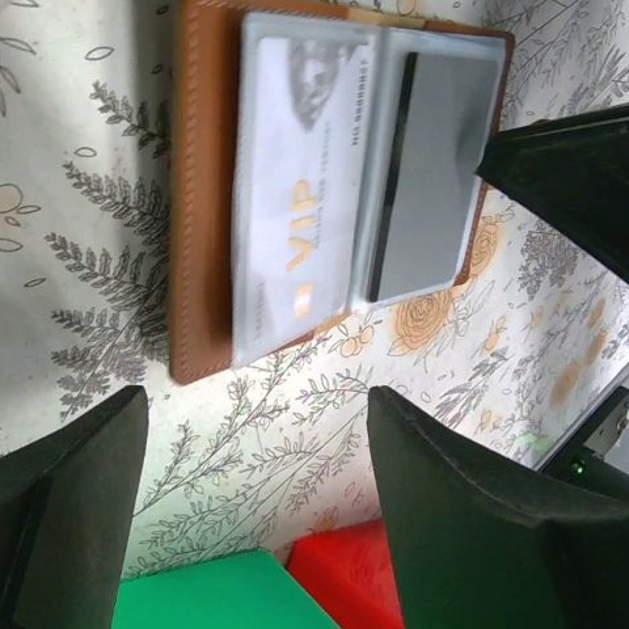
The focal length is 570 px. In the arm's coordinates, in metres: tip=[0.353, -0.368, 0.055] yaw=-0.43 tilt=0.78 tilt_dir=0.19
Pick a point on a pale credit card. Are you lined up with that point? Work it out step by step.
Pale credit card: at (300, 176)
Spot straight below the gripper: (206, 354)
Error right in the image ≈ 0.030 m
Error up in the image ≈ 0.049 m
Image right, in the arm's axes = (cos(yaw), sin(yaw)) = (cos(-0.43), sin(-0.43)) = (0.909, -0.417)
Image up, in the arm's axes = (-sin(yaw), cos(yaw)) = (0.417, 0.909)
Move = error right · image right + error up · image up = 0.030 · (0.909, -0.417) + 0.049 · (0.417, 0.909) = (0.048, 0.032) m
Goal = tip + move = (0.353, -0.368) + (0.048, 0.032) = (0.401, -0.336) m
Length of the move = √(0.048² + 0.032²) = 0.058 m
Lined up (within 0.02 m)? 0.058 ≥ 0.02, so no
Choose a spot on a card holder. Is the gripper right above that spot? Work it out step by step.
Card holder: at (209, 29)
Spot straight below the gripper: (206, 354)
Error right in the image ≈ 0.001 m
Error up in the image ≈ 0.086 m
Image right, in the arm's axes = (cos(yaw), sin(yaw)) = (cos(-0.43), sin(-0.43)) = (0.909, -0.417)
Image up, in the arm's axes = (-sin(yaw), cos(yaw)) = (0.417, 0.909)
Move = error right · image right + error up · image up = 0.001 · (0.909, -0.417) + 0.086 · (0.417, 0.909) = (0.037, 0.078) m
Goal = tip + move = (0.353, -0.368) + (0.037, 0.078) = (0.390, -0.290) m
Length of the move = √(0.037² + 0.078²) = 0.086 m
Lined up (within 0.02 m)? 0.086 ≥ 0.02, so no
